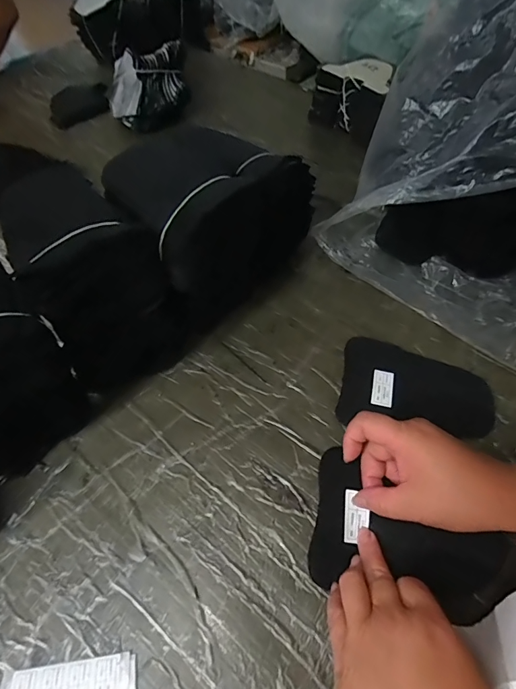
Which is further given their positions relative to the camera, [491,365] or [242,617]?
[491,365]

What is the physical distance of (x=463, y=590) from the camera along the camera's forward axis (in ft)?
1.036

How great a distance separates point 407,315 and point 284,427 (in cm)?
20.3

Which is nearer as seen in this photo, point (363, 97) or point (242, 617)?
point (242, 617)

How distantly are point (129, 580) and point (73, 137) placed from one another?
27.85 inches

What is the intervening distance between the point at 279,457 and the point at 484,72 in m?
0.448

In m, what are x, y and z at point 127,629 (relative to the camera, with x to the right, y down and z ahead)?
(-0.104, 0.227, 0.317)

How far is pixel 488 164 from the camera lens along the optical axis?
40.0cm

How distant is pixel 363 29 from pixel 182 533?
73.1cm

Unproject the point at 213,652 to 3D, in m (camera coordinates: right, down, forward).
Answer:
(-0.035, 0.239, 0.307)

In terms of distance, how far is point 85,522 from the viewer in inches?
14.25

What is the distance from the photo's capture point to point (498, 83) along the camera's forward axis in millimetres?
403

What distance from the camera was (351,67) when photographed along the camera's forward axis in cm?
61.9

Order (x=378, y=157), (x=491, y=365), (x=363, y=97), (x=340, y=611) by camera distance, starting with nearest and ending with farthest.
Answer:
1. (x=340, y=611)
2. (x=491, y=365)
3. (x=378, y=157)
4. (x=363, y=97)

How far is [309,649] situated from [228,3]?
100.0 centimetres

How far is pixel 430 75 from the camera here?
1.409 feet

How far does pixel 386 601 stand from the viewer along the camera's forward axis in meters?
0.256

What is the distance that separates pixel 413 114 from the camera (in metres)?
0.448

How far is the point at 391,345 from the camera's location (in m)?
0.452

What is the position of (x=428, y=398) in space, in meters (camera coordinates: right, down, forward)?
(0.177, 0.057, 0.414)

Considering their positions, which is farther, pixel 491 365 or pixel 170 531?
pixel 491 365

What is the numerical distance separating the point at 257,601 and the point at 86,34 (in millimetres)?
993

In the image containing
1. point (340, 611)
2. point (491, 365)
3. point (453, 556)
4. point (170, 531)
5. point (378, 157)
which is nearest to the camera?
point (340, 611)
